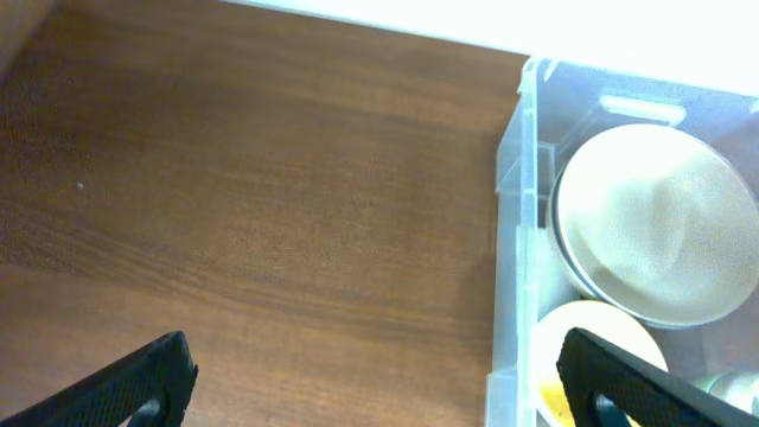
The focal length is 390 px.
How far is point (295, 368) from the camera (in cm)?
38.6
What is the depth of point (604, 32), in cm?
50.7
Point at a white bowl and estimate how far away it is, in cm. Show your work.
Position in the image: (655, 215)
Opposite edges: (654, 125), (654, 325)
Size in pixels = 325 - 125 = 200 px
Actual size ≈ 20.6 cm
Depth = focal length * actual size / size in pixels = 390 * 20.6 / 200 = 40.2 cm
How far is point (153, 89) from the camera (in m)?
0.498
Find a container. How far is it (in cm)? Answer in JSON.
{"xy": [581, 100], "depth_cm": 40.8}
